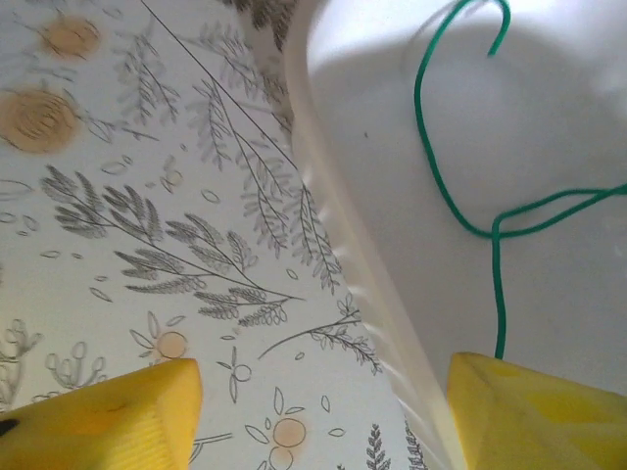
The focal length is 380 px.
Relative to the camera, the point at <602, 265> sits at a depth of 0.192 meters.
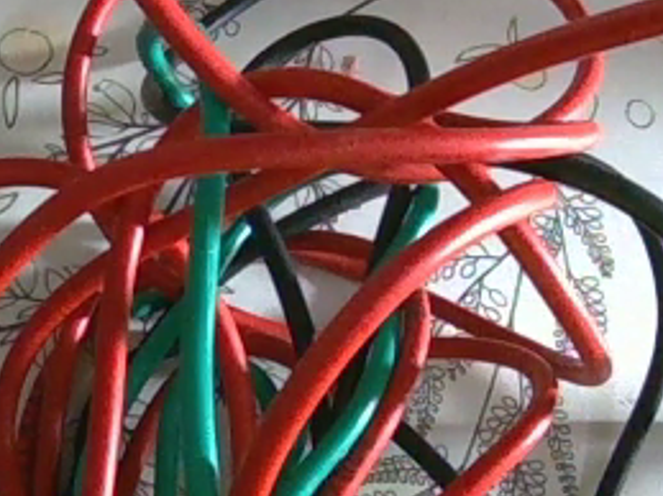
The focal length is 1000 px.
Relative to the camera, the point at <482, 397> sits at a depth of 0.154 meters.
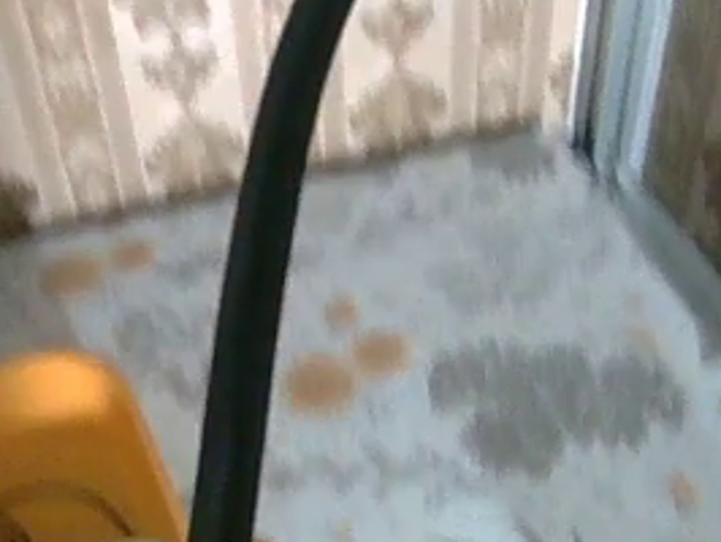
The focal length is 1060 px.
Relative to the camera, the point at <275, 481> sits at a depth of 0.554 meters.
